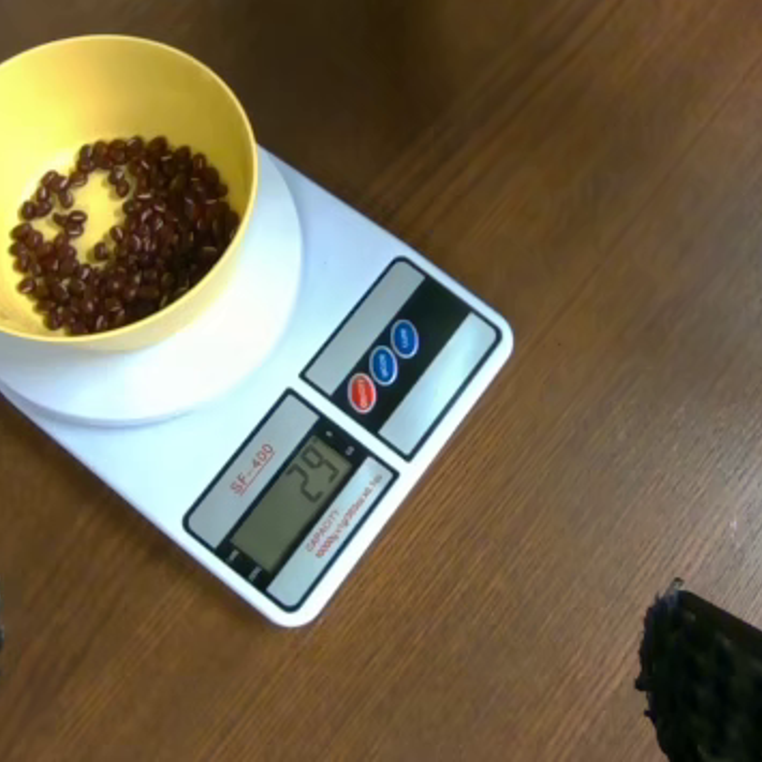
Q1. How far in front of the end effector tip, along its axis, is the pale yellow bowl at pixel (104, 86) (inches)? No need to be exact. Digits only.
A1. 9

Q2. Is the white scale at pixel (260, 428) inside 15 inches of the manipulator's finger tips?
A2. yes

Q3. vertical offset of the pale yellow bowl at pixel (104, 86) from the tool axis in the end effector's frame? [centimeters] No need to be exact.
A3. up: 5

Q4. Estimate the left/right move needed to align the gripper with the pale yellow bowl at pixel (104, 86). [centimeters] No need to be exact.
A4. left: 9

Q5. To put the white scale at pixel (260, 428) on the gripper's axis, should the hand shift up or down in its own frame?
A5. down

